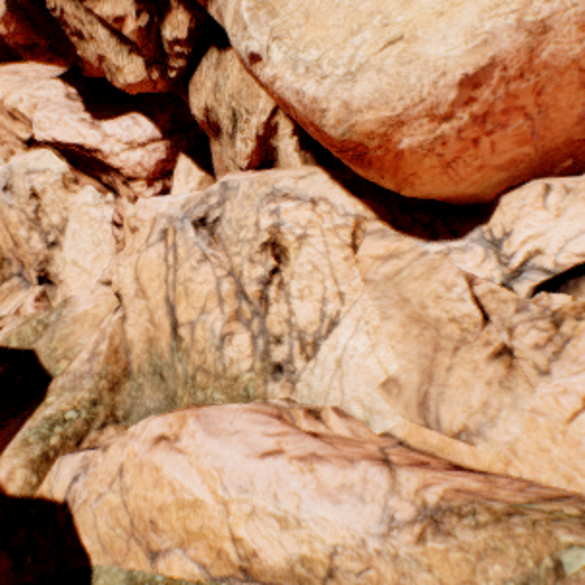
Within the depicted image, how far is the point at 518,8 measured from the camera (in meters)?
12.1

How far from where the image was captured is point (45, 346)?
18.9 m

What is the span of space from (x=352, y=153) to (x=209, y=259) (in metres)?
4.85

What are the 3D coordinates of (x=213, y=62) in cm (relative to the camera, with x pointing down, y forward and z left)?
(-671, 1758, 235)

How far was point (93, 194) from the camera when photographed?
25.7 metres

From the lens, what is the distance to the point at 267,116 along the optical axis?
17.1 metres

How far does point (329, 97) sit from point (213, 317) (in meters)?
6.13

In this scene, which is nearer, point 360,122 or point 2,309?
point 360,122

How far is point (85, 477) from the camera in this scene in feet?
44.6

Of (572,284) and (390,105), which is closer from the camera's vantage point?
(390,105)

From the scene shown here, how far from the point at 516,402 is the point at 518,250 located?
3531 mm

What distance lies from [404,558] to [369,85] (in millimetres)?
8017

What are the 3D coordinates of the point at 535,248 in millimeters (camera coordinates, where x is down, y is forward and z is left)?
(-985, 14210, -4981)

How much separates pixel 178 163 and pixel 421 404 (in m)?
14.2

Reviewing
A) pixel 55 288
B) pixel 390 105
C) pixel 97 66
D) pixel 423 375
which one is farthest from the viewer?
pixel 55 288

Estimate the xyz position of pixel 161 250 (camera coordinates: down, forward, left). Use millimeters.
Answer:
(-1210, 16984, 3740)

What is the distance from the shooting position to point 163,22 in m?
16.9

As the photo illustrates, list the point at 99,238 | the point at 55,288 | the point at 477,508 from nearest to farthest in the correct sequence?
the point at 477,508 → the point at 99,238 → the point at 55,288

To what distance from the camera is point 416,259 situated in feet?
47.9

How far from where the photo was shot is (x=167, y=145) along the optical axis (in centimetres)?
2291

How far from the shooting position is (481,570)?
9399mm

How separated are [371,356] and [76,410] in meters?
8.11
